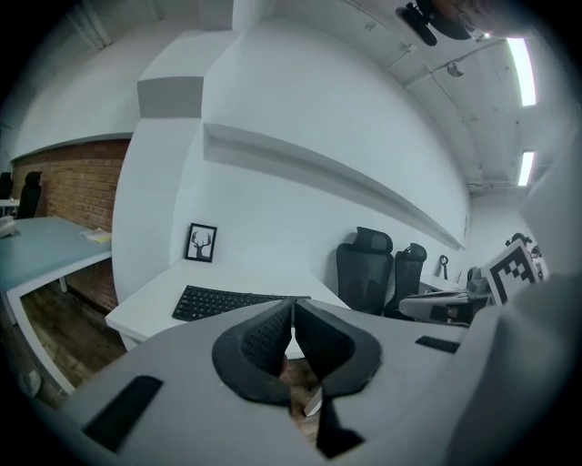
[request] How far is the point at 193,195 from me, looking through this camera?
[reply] 64.8 cm
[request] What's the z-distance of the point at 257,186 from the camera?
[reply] 77.7 cm
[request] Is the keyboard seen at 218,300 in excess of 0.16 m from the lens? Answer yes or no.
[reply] yes
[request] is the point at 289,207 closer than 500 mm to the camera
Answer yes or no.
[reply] no
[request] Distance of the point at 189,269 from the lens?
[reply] 54.1 cm
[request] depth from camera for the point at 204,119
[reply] 49.8 cm
